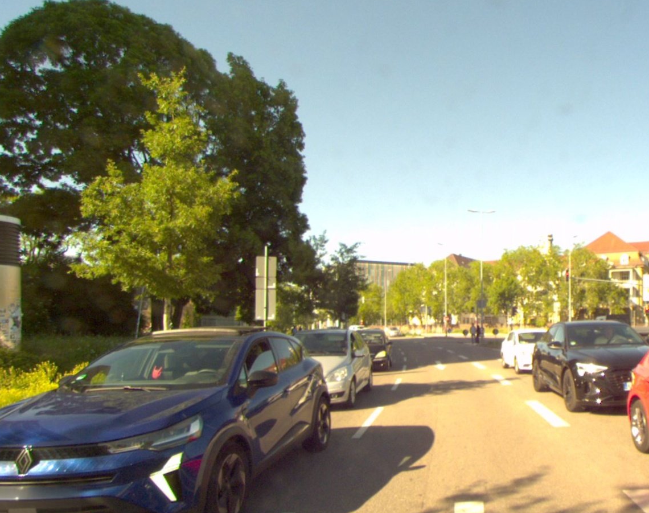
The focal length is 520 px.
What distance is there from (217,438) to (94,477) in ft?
2.97

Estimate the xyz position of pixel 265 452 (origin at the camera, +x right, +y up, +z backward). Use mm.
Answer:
(-522, -1827, -4931)

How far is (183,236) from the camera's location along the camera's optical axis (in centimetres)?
1041

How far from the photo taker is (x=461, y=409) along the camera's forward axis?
989 cm

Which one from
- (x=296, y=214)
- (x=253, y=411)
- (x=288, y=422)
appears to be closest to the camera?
(x=253, y=411)

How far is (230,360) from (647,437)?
4.35 m

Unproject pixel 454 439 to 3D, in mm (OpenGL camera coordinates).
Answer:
(1885, -2688, -7196)

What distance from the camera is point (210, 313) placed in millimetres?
45569

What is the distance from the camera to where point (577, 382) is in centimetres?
775

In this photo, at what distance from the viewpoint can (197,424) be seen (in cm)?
411

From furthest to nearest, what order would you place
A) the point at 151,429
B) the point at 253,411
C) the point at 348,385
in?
the point at 348,385, the point at 253,411, the point at 151,429

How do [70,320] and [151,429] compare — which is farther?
[70,320]

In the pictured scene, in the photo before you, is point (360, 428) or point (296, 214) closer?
point (360, 428)

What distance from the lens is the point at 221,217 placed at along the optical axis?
10806mm

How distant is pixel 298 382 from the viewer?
622 cm

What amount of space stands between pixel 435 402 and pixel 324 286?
11476 mm

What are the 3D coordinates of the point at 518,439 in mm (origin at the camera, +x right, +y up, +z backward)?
(2750, -2617, -6812)

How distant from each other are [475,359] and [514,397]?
13.4m

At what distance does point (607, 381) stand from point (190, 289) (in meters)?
7.85

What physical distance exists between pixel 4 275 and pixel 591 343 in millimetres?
14629

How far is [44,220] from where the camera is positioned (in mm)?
35012

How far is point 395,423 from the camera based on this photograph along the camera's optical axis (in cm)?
880

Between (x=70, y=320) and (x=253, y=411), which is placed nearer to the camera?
(x=253, y=411)
